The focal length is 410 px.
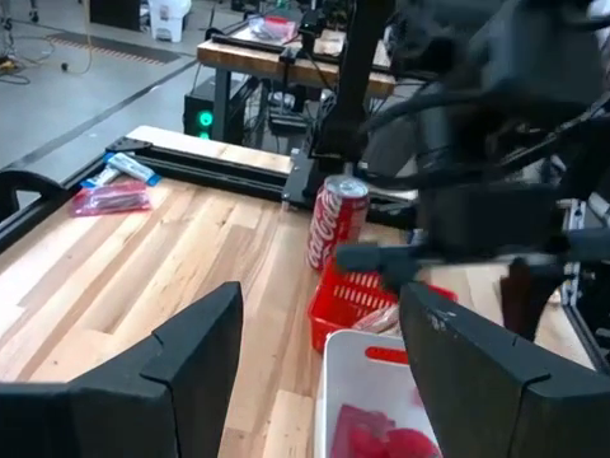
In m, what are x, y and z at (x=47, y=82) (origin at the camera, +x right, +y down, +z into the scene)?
(-2.207, -1.258, 3.418)

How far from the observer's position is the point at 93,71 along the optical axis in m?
3.823

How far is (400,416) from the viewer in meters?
0.394

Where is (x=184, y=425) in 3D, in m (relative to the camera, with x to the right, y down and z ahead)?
(-0.018, 0.029, 0.060)

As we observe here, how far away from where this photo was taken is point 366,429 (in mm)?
360

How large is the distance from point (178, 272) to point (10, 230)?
218 millimetres

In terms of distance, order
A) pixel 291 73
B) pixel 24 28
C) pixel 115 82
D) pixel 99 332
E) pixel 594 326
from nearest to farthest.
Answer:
1. pixel 99 332
2. pixel 594 326
3. pixel 291 73
4. pixel 115 82
5. pixel 24 28

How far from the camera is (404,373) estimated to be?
39.2cm

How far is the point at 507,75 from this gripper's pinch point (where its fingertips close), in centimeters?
17.4

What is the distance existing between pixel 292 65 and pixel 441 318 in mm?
1648

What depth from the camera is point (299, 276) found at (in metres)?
0.544

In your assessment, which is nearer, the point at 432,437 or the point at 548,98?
the point at 548,98

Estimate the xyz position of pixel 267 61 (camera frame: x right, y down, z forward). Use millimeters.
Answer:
(-147, -647, 1591)

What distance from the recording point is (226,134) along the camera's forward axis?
1995 millimetres

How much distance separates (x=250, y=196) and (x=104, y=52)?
4.635 meters

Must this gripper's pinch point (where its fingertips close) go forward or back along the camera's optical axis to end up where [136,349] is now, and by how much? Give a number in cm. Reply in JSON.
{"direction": "back", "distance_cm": 4.3}

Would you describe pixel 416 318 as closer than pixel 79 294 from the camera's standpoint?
Yes

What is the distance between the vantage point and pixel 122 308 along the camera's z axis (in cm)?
44.7

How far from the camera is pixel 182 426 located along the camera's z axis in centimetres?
5.9

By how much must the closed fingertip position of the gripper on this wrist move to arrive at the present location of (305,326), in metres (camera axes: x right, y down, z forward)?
(-0.005, 0.092, 0.363)

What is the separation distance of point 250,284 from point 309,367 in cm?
13.6

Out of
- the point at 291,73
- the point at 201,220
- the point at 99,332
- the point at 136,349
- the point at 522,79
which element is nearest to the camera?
the point at 136,349

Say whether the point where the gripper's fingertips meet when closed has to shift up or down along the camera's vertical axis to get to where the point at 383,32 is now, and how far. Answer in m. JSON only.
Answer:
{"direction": "up", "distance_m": 0.270}

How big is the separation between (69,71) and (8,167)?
1899 mm

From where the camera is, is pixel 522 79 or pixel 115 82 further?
pixel 115 82

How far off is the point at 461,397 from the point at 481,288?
55.6 centimetres

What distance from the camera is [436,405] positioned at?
8.7cm
